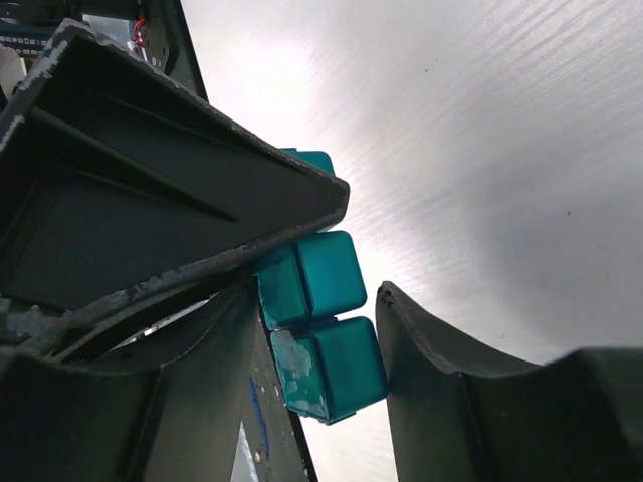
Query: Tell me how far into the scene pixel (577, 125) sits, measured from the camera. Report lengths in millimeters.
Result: approximately 113 mm
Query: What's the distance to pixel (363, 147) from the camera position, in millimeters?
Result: approximately 187 mm
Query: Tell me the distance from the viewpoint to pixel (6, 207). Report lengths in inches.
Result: approximately 3.0 in
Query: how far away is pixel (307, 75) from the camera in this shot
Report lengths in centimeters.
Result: approximately 21.3 cm
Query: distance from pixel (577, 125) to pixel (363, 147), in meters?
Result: approximately 0.093 m
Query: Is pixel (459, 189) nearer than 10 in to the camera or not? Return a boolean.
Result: true
